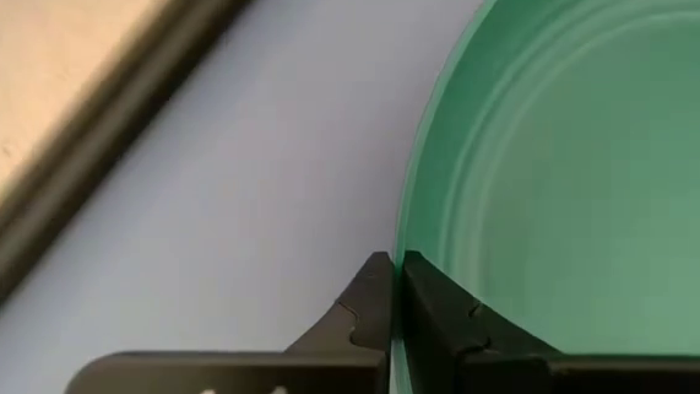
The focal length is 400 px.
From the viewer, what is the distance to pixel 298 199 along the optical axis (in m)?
0.15

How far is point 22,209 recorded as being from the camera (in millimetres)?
140

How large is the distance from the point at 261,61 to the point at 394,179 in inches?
2.73

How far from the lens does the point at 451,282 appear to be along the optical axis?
0.277 feet

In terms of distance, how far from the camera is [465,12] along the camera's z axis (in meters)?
0.16

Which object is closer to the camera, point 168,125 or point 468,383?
point 468,383

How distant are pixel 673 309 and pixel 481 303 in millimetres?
113

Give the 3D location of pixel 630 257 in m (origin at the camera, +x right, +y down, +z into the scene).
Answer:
(0.100, 0.021, 0.138)

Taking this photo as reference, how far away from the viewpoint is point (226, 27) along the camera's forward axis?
0.516 feet

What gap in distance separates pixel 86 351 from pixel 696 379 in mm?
181

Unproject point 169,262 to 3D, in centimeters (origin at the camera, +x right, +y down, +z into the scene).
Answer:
(-6.9, 2.5, 15.2)

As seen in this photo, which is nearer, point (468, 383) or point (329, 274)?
point (468, 383)

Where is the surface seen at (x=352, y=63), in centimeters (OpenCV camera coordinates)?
(0.1, -5.2, 15.7)

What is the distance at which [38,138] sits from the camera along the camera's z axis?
15.7 centimetres

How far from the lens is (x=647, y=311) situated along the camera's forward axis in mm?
137

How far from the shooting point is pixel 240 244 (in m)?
0.15

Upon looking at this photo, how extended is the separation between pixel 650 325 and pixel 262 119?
16.1 cm

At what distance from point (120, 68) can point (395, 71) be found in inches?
3.95

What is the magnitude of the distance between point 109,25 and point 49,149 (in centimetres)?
5.7

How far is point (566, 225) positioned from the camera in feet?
0.45
